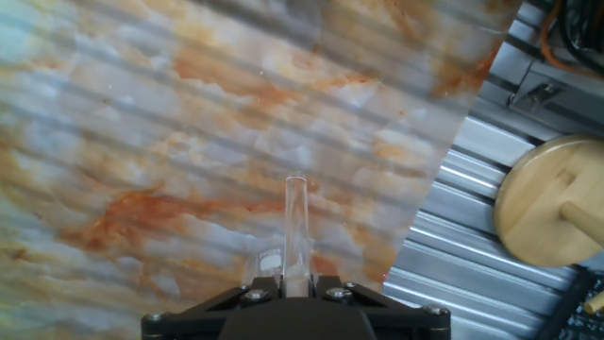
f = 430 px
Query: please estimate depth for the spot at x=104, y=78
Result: About 40.1 cm.
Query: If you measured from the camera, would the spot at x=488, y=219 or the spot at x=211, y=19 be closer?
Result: The spot at x=211, y=19.
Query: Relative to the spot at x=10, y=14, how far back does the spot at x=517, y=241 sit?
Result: About 12.0 cm.
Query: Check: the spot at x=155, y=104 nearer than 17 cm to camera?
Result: No.
